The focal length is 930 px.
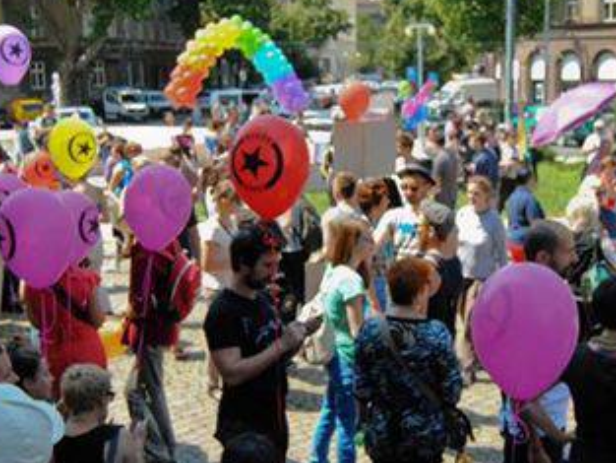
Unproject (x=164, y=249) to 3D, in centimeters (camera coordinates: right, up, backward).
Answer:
(-92, -12, -618)

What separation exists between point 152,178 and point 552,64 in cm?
5560

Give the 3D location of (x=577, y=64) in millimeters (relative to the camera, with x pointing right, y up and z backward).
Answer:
(16493, 10239, -56601)

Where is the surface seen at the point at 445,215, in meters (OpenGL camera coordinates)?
(0.97, 0.11, -6.55)

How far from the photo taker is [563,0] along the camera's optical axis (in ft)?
186

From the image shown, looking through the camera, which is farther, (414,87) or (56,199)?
(414,87)

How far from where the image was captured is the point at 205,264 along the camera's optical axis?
784 centimetres

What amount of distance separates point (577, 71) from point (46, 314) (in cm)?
5520

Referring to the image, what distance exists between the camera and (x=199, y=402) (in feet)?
25.1

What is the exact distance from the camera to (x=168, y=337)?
20.4 feet

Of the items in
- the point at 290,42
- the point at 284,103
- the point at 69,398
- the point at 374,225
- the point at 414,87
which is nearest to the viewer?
the point at 69,398

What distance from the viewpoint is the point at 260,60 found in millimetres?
16848

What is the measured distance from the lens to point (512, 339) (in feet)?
12.2

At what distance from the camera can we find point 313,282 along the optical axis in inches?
324

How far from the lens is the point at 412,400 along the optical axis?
4.37 m

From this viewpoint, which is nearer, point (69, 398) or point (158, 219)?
point (69, 398)

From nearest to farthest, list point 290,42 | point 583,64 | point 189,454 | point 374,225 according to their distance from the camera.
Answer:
point 189,454 < point 374,225 < point 583,64 < point 290,42

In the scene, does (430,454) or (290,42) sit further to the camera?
(290,42)

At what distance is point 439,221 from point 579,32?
53.2 metres

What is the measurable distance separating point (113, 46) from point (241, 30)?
53863mm

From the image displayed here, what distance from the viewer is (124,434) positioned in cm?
408

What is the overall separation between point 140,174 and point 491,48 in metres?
41.4

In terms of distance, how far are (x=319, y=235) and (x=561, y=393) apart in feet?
15.3
